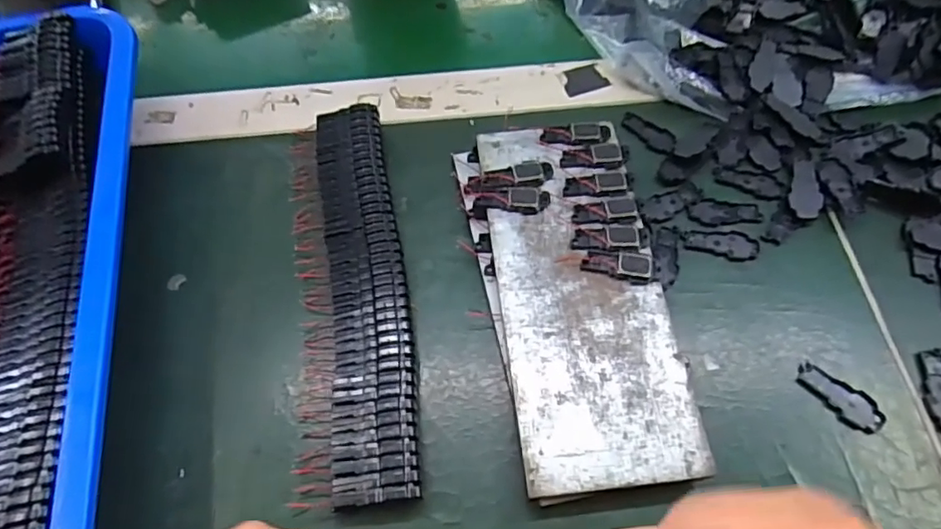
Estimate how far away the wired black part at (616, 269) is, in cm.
28.8
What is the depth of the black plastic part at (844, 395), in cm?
26.8
